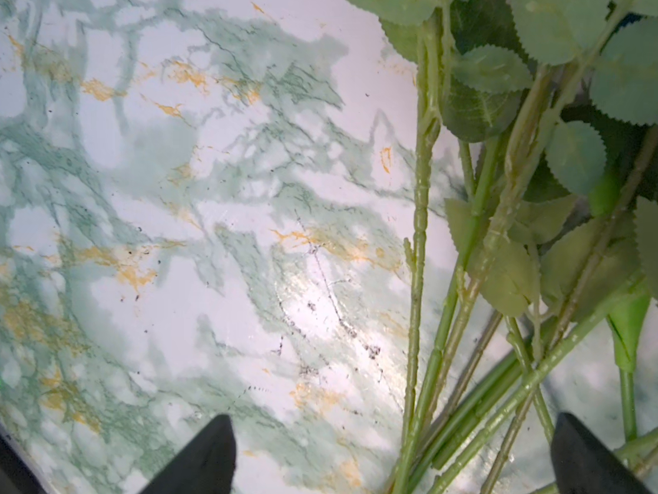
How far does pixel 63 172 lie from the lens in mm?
275

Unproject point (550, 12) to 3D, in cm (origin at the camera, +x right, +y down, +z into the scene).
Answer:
(7.0, -6.9, 11.1)

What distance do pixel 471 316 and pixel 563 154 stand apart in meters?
0.089

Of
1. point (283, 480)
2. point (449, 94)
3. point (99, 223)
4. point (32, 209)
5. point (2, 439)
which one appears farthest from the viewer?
point (2, 439)

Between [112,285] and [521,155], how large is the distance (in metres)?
0.252

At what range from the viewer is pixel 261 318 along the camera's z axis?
0.234m

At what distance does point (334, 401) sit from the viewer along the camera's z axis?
224mm

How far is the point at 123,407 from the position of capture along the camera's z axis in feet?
0.928

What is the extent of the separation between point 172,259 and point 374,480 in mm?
164

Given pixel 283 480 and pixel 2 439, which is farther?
pixel 2 439

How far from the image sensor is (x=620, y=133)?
12.7cm

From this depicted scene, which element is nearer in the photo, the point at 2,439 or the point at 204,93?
the point at 204,93

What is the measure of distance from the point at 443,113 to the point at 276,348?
0.499ft

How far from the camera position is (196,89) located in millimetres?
230

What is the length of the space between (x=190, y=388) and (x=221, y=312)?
0.169 ft

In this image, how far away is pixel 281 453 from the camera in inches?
9.50

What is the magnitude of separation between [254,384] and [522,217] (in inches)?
6.75

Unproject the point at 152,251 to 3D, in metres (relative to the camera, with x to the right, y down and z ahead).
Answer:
(-0.104, 0.001, 0.257)

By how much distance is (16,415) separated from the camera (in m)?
0.324

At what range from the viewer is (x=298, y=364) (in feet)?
0.752

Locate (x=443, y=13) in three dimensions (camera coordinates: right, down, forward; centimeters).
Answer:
(3.8, -7.2, 12.0)

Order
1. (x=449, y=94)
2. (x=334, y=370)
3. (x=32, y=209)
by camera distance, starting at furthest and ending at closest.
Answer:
(x=32, y=209)
(x=334, y=370)
(x=449, y=94)

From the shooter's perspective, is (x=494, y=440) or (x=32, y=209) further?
(x=32, y=209)
